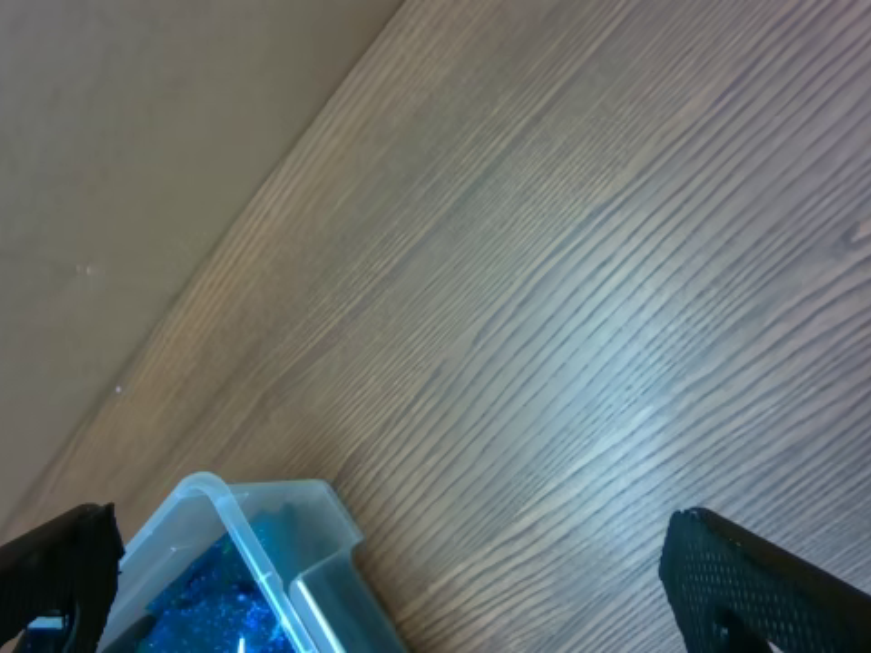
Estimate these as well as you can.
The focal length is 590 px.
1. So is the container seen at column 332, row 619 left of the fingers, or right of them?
Looks like left.
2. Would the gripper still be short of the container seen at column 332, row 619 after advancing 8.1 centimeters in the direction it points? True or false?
true
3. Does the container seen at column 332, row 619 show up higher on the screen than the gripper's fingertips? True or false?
False.
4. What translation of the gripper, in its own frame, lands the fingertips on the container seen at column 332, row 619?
Shift 4.0 centimeters left, 26.9 centimeters down and 20.1 centimeters forward.
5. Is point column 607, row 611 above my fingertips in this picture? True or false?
False.
